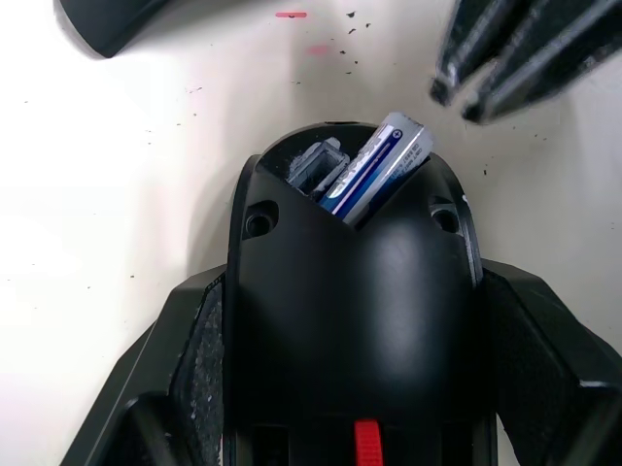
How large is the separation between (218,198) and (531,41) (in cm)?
8.5

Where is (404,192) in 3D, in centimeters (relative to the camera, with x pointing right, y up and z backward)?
(2.0, 0.9, -8.3)

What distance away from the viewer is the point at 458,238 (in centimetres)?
8.2

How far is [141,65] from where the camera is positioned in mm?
130

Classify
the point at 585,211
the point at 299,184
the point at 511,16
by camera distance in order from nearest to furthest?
the point at 511,16
the point at 299,184
the point at 585,211

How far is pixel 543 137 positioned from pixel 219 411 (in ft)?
0.393

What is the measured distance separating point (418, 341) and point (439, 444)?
0.019m

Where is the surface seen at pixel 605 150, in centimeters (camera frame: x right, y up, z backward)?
(9.1, 2.5, -11.7)

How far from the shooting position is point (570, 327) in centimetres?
6.1

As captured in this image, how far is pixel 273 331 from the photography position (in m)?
0.075

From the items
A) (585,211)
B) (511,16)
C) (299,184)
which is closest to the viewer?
(511,16)

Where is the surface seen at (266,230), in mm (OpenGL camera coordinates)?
(-10, 0, -86)

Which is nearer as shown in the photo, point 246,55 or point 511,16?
point 511,16

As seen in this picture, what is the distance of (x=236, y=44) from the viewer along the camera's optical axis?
13.3cm

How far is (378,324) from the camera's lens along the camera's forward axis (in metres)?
0.075

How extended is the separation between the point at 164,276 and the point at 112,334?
0.79 inches

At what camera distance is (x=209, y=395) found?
2.63 inches

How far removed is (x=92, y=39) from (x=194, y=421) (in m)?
0.131

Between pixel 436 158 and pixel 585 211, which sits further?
pixel 585 211

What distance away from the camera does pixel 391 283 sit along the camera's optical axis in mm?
77

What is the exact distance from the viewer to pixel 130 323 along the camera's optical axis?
0.101 metres

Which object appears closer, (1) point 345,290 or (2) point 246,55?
(1) point 345,290

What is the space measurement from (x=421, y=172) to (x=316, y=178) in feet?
0.079
